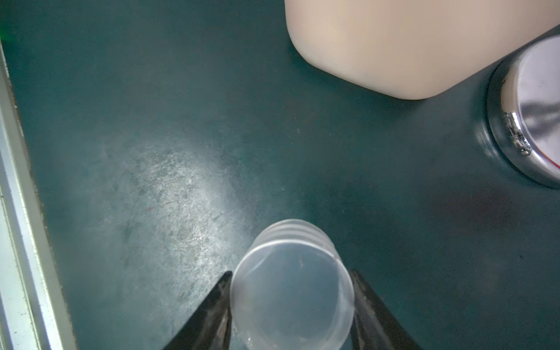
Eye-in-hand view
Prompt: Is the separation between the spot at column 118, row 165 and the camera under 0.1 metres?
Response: no

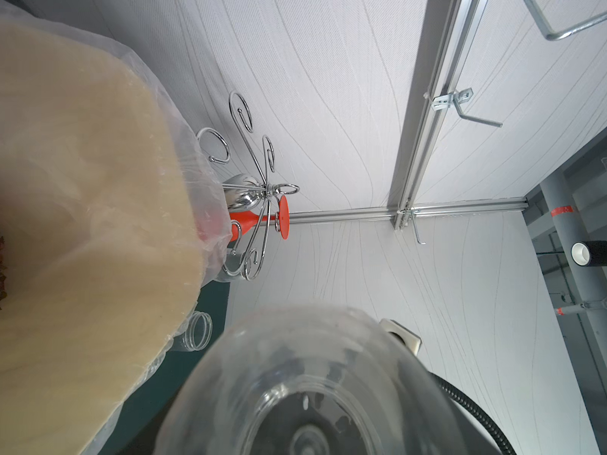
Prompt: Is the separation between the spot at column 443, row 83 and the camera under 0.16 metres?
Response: no

